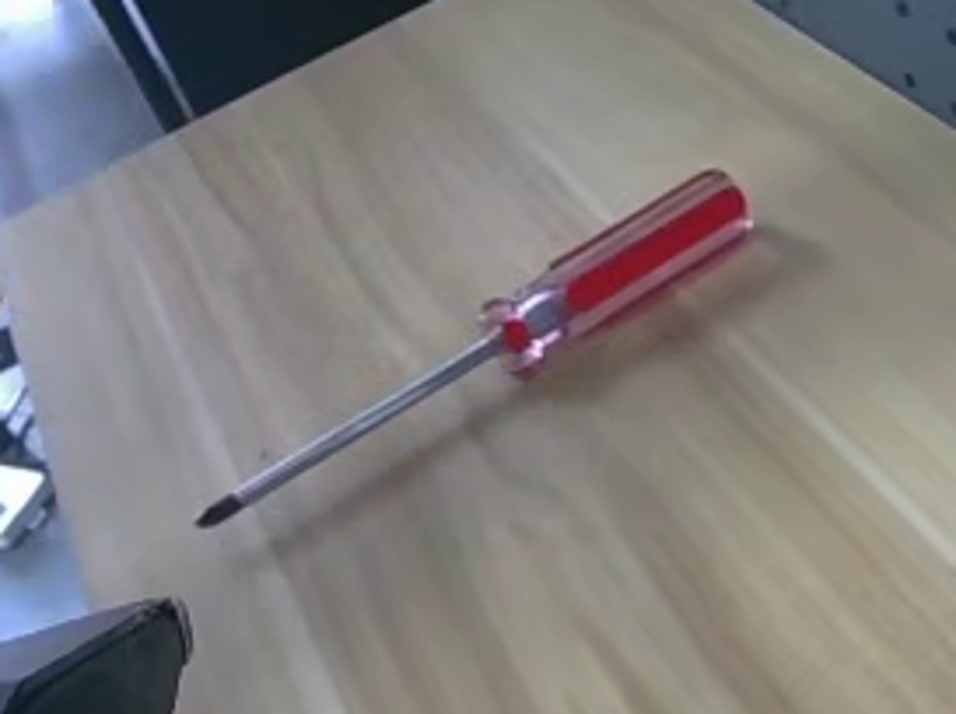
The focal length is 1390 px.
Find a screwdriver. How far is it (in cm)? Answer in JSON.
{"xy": [607, 271], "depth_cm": 39.3}
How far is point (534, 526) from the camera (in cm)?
36.0
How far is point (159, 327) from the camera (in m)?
0.48
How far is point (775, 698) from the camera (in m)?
0.30
